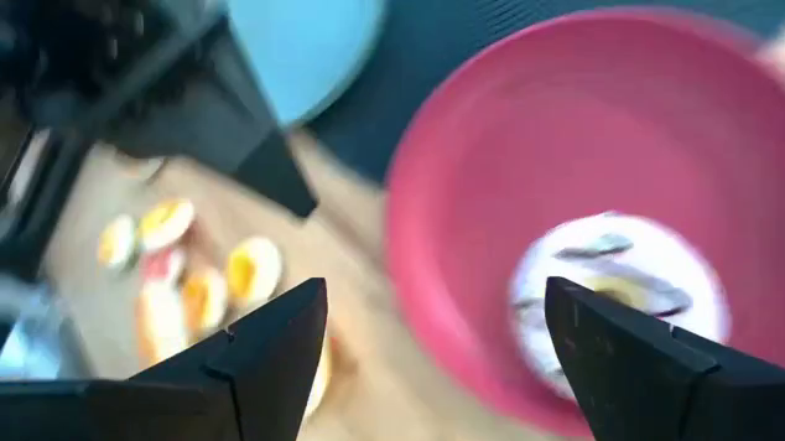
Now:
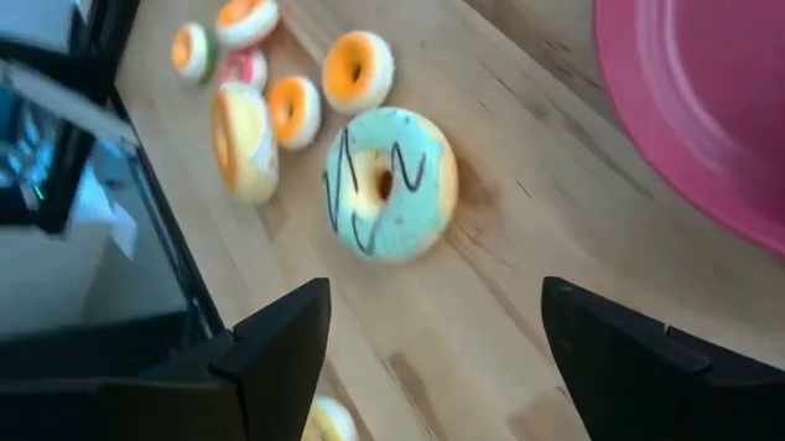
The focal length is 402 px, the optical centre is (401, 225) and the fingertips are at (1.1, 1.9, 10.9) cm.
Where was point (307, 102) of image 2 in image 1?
[216, 291]
